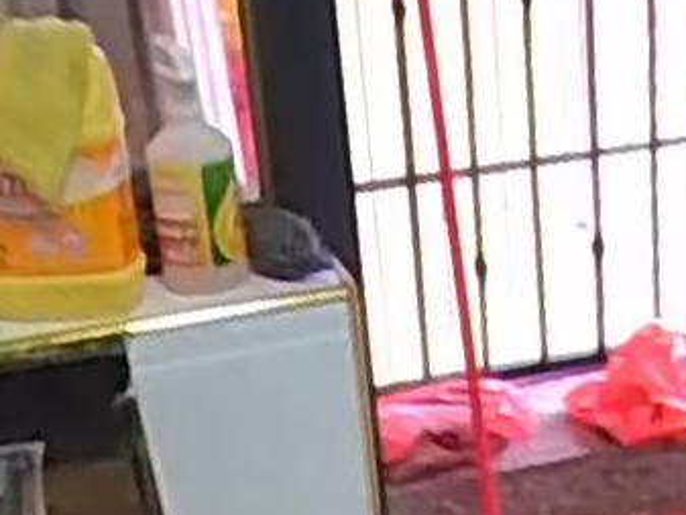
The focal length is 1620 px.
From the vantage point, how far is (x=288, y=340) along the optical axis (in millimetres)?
1449

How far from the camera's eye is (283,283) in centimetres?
147.5

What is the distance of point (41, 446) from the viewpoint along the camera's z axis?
4.312 feet

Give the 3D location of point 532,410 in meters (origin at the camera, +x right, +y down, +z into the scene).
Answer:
(0.348, 0.281, 2.954)

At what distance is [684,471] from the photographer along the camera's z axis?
2888 mm

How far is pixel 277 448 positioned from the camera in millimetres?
1434

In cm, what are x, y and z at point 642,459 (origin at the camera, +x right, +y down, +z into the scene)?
(54.8, 37.0, 292.6)

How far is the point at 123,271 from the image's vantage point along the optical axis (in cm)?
145.9

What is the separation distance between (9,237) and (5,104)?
0.125m

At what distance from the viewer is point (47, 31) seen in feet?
4.483

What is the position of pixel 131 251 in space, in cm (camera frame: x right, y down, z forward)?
(-18.6, -0.5, 145.5)

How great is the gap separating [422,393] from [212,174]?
57.03 inches

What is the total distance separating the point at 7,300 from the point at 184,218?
168 millimetres

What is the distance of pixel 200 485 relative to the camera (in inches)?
56.59

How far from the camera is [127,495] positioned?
1.280 metres
